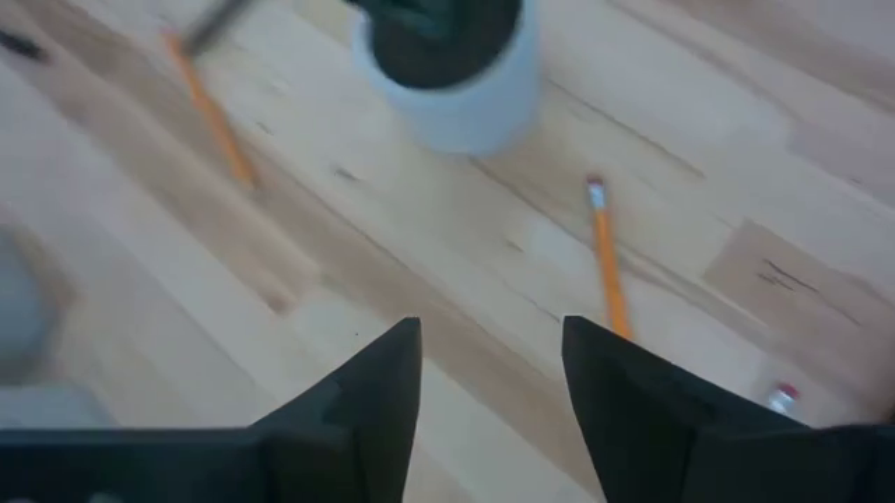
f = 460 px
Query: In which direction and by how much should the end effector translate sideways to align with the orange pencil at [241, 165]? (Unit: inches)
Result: 6.3 inches left.
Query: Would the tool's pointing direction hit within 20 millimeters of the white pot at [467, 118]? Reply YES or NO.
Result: NO.
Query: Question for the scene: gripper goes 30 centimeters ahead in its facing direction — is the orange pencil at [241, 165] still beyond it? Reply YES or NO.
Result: NO.
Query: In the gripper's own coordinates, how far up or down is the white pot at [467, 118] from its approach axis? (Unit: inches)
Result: 1.5 inches up.
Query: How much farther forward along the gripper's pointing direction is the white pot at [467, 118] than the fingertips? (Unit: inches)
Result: About 6.2 inches.
